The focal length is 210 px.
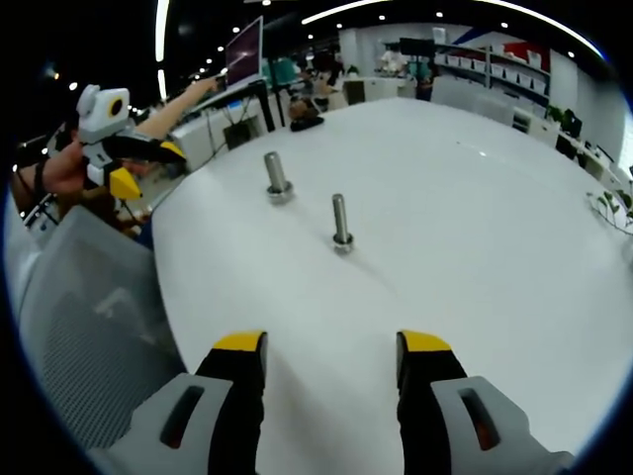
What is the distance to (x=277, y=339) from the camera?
0.487 ft

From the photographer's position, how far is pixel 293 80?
1457 mm

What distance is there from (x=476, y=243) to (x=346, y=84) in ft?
10.940

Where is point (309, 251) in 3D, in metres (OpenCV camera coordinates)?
(-0.014, 0.010, 0.208)

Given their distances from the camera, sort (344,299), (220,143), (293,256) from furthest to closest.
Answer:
(220,143)
(293,256)
(344,299)

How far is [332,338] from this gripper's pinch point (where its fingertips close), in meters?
0.021

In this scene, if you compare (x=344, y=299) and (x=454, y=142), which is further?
(x=454, y=142)

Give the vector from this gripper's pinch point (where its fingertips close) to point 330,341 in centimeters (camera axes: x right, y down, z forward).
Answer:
(0.1, 1.2, 1.7)

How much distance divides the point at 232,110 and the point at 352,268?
2.232 metres

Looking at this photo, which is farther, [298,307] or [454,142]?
[454,142]

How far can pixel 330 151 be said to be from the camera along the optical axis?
37.8 centimetres

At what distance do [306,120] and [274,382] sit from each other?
1.943ft

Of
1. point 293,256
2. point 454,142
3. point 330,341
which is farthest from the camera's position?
point 454,142

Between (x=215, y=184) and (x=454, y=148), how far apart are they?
0.498 meters

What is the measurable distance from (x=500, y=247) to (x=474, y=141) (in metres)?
0.380

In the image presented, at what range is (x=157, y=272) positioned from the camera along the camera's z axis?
22.3 centimetres

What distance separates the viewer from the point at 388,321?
5.75 inches

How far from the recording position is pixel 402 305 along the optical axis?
0.153 metres

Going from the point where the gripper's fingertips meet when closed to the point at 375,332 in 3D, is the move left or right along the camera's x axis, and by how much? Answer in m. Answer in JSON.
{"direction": "right", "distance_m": 0.034}

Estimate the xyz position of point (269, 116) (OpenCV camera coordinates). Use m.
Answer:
(-0.226, -0.526, 0.746)

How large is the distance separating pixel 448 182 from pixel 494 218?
0.293 feet

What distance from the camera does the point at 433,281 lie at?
0.530ft

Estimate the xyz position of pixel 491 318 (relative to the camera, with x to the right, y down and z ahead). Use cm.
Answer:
(13.9, 6.3, 12.5)

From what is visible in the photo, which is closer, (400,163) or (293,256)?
(293,256)

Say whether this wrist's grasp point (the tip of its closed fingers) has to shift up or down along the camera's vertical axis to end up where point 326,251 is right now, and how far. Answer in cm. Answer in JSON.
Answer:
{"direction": "up", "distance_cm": 5.2}

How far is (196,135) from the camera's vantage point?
5.490ft

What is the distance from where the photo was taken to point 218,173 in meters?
0.409
